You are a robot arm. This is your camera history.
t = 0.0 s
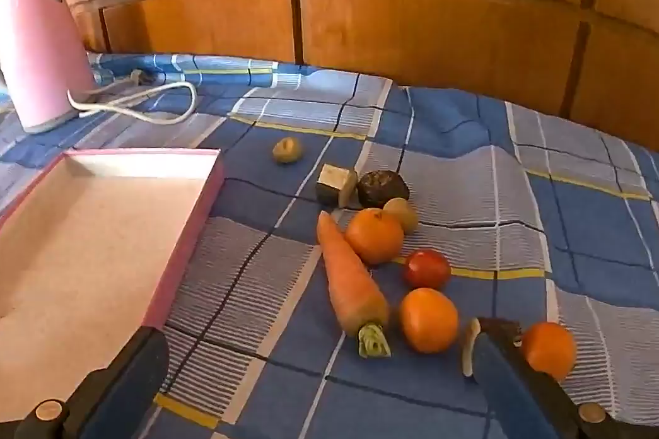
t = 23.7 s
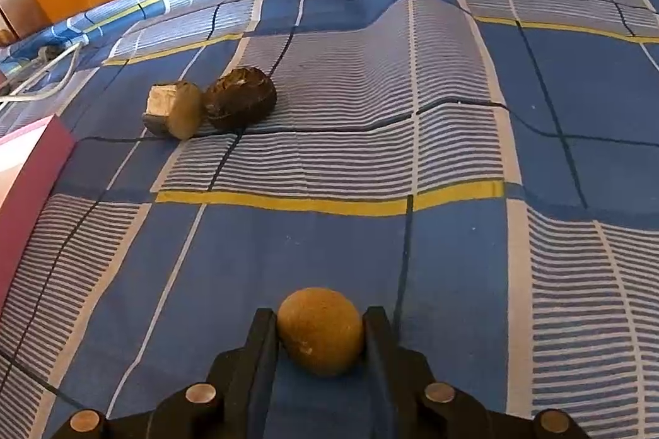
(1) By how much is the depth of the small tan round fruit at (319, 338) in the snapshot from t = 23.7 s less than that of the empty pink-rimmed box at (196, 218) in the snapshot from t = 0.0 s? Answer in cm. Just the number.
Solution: 16.6
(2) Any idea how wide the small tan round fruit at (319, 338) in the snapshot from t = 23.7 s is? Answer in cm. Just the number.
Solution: 2.5
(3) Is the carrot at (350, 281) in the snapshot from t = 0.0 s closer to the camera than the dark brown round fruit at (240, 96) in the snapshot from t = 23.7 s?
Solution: No
